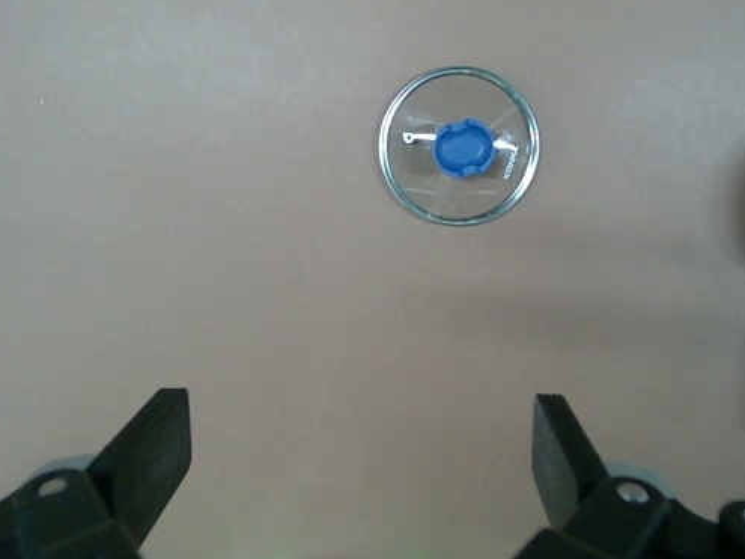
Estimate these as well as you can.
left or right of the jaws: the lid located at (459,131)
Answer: Right.
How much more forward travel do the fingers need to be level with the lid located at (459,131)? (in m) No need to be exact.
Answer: ~0.43 m.
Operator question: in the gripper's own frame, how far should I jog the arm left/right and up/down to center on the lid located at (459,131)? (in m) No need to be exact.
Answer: Right by 0.07 m / up by 0.10 m.
